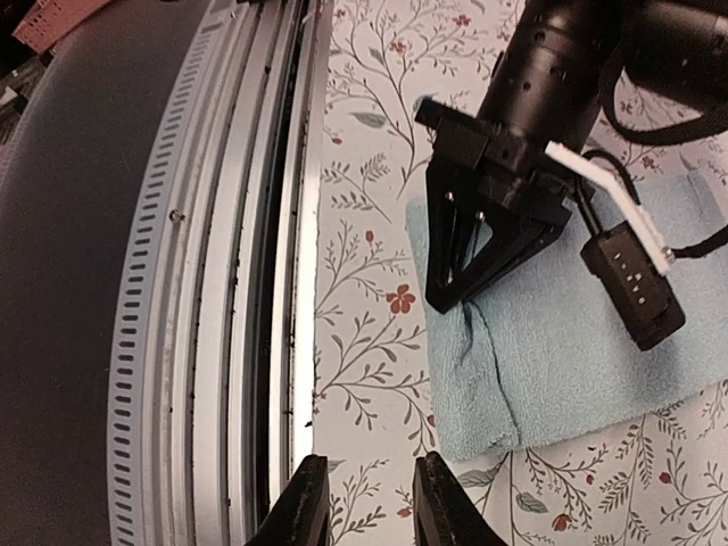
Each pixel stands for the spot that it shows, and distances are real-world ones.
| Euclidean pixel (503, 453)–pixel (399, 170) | 20.5 centimeters |
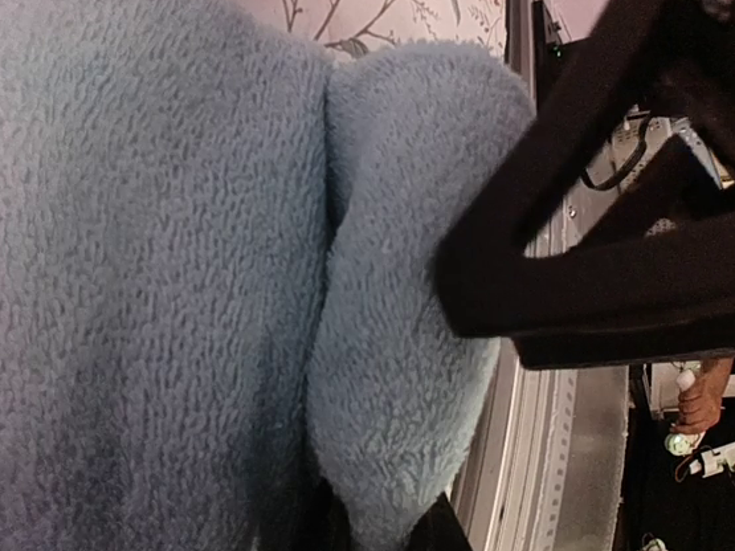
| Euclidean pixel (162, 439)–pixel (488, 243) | 6.1 centimeters |
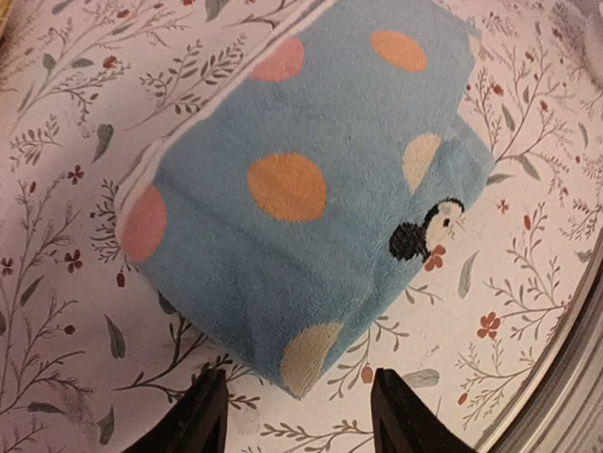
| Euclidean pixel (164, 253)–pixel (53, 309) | 9.4 centimeters |
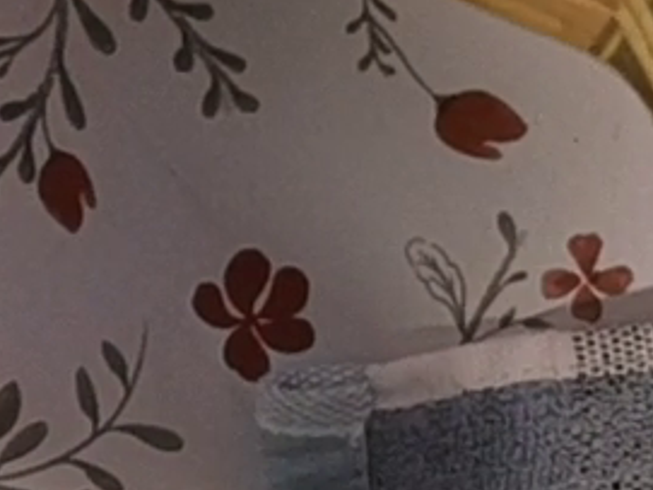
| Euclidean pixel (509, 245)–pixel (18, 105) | 7.1 centimeters |
